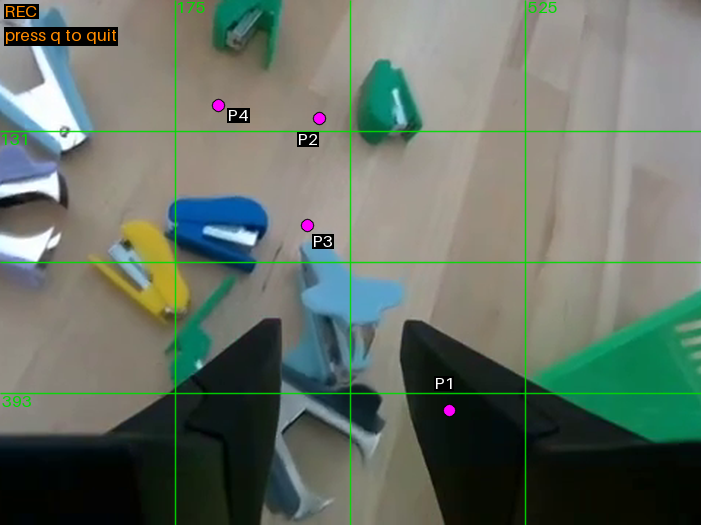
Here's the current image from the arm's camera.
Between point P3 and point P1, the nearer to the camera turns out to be point P1.
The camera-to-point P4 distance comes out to 21.6 cm.
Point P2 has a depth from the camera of 23.2 cm.
